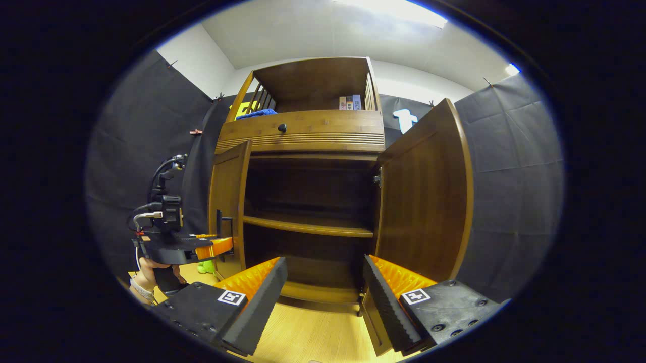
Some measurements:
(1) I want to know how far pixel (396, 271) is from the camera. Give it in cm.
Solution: About 10.0 cm
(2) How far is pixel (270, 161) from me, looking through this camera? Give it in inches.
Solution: About 19.5 in
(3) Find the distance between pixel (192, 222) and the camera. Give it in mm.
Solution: About 806 mm
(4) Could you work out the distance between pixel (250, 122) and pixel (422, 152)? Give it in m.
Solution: About 0.513 m
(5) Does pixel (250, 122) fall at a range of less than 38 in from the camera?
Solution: Yes
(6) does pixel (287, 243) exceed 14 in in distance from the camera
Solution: Yes
